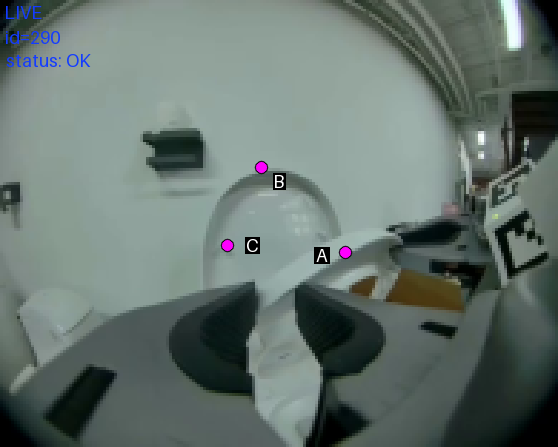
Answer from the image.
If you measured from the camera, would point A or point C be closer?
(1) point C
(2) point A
2
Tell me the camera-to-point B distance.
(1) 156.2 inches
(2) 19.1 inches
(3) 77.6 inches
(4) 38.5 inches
2
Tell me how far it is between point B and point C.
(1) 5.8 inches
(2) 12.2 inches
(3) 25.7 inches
2
